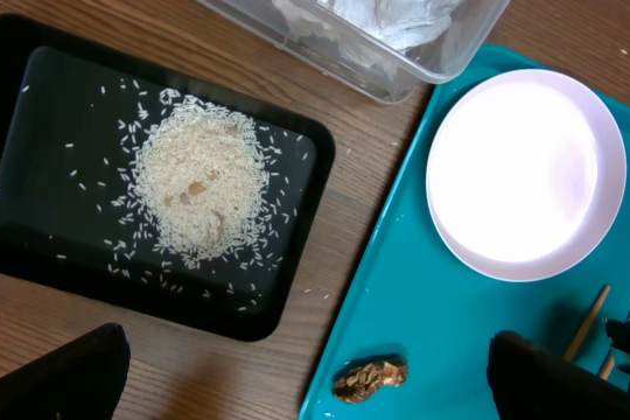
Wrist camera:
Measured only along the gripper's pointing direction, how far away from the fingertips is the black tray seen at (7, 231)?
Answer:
approx. 20.4 centimeters
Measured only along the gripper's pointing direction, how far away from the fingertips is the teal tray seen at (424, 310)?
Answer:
approx. 20.8 centimeters
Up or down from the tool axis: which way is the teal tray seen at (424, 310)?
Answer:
down
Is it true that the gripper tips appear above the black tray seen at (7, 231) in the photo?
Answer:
no
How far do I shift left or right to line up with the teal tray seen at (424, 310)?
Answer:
10.7 centimeters right
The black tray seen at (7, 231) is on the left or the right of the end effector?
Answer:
left
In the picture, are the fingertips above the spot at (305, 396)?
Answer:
yes
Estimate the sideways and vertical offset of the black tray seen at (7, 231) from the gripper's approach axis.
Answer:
25.4 centimeters left, 8.2 centimeters down
